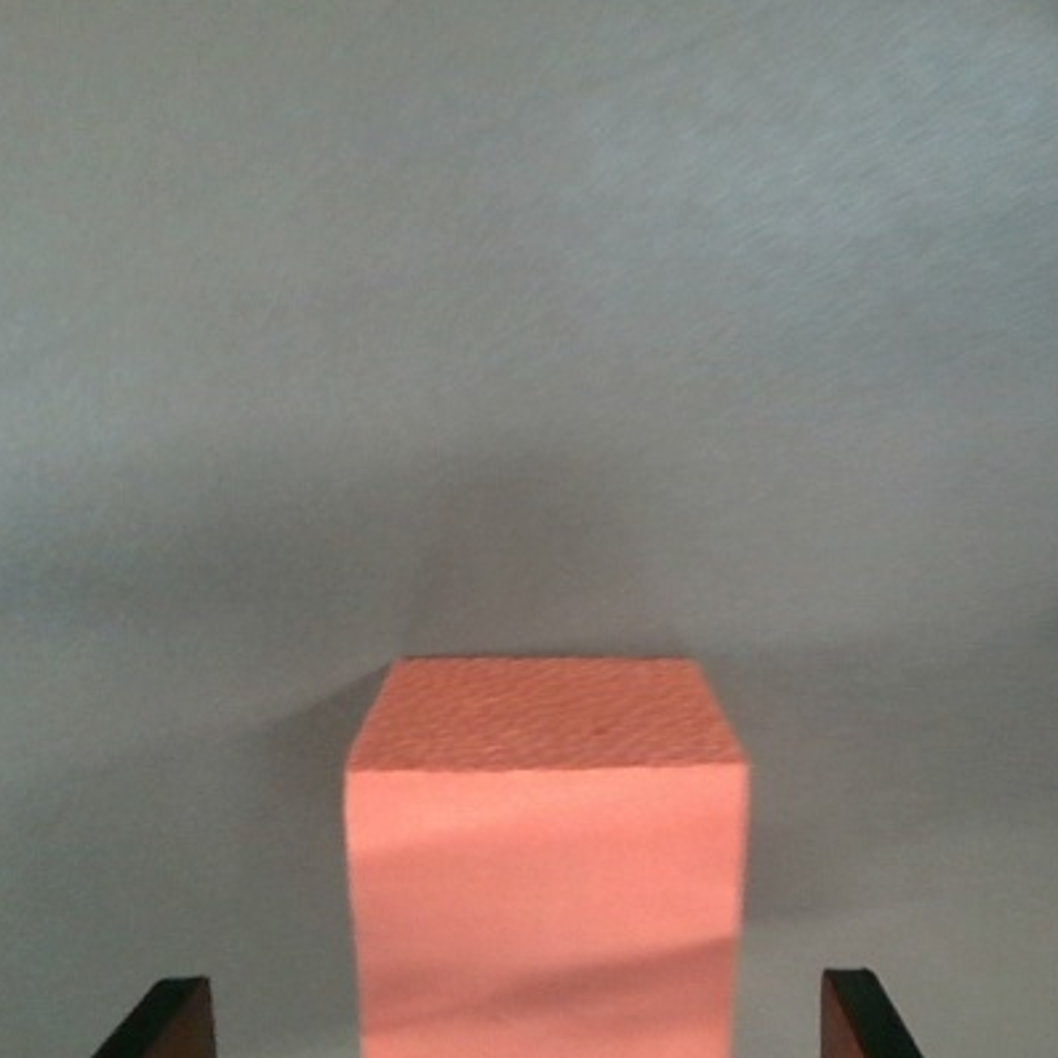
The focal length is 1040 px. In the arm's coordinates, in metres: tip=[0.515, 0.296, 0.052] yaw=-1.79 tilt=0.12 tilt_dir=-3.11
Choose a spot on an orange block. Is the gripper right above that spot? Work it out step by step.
Orange block: pixel (547, 891)
Going straight down, the gripper lands at: (519, 989)
Error right in the picture ≈ 0.005 m
Error up in the picture ≈ 0.018 m
Picture right, in the arm's axes = (cos(yaw), sin(yaw)) = (cos(-1.79), sin(-1.79)) = (-0.217, -0.976)
Picture up, in the arm's axes = (-sin(yaw), cos(yaw)) = (0.976, -0.217)
Move = error right × picture right + error up × picture up = 0.005 × (-0.217, -0.976) + 0.018 × (0.976, -0.217) = (0.016, -0.009) m
Target = tip + move = (0.515, 0.296) + (0.016, -0.009) = (0.531, 0.287) m
Distance to move = √(0.016² + (-0.009)²) = 0.018 m
Lined up (within 0.02 m)? 0.018 < 0.02, so yes
